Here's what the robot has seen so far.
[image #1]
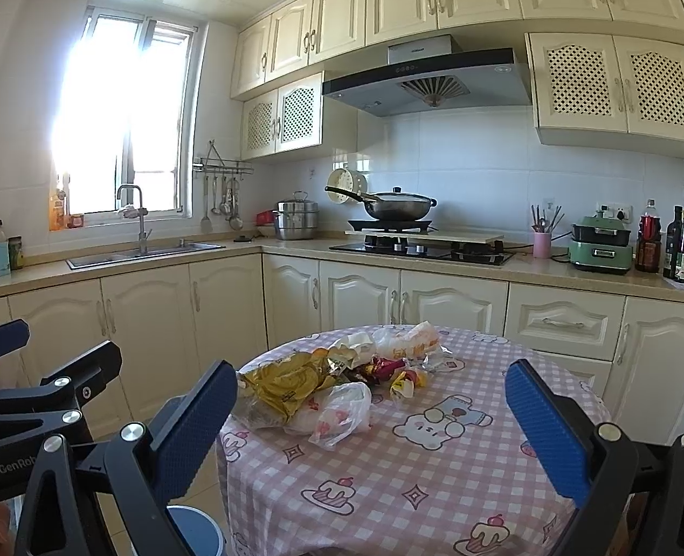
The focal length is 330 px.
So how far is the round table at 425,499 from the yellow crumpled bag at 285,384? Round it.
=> 0.2 meters
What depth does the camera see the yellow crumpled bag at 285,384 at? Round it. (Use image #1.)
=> 0.4 meters
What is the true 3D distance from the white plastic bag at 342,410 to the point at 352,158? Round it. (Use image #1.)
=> 1.8 meters
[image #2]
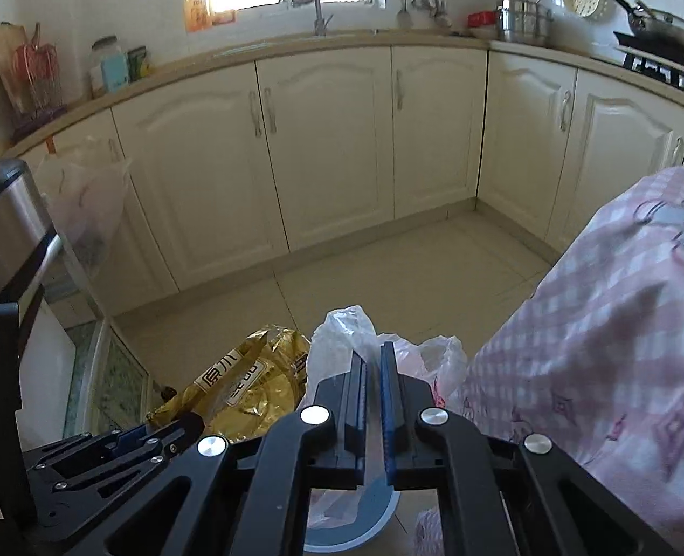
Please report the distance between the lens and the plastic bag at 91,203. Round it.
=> 0.7 meters
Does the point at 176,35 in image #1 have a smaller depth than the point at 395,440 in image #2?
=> No
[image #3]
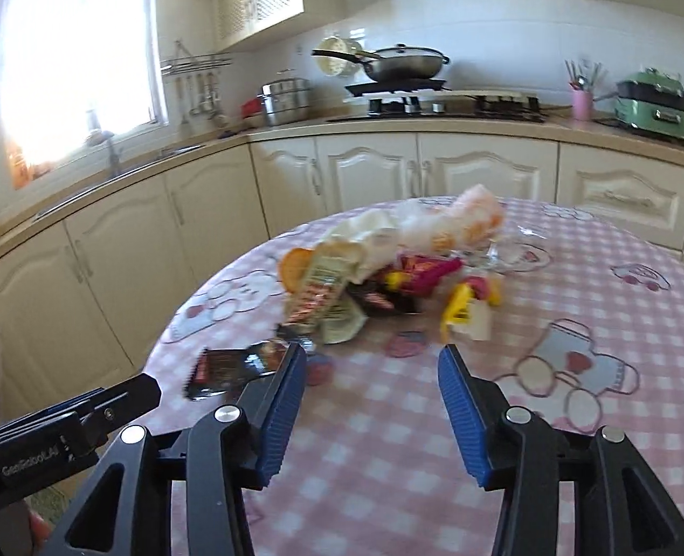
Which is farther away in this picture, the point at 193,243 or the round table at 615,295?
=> The point at 193,243
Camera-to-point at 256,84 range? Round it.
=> 1.8 meters
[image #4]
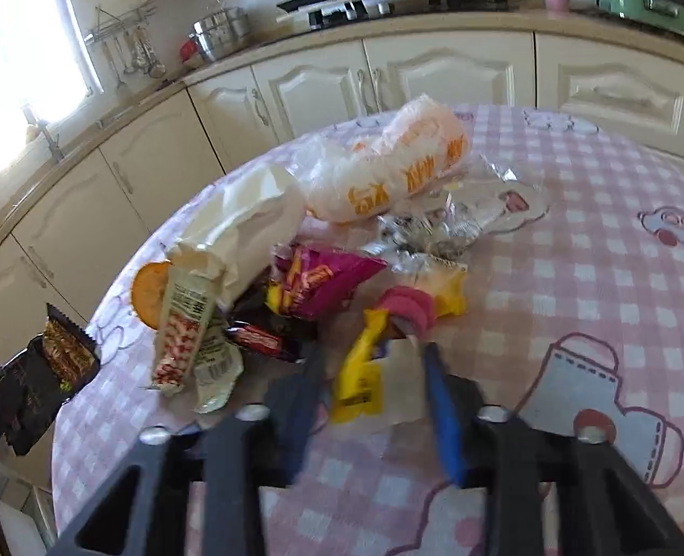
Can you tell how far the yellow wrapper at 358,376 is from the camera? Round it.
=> 0.1 meters
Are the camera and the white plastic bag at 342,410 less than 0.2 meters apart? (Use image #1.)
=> No
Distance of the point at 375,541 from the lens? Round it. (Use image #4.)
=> 0.1 meters
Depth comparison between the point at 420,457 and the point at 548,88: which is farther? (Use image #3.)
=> The point at 548,88
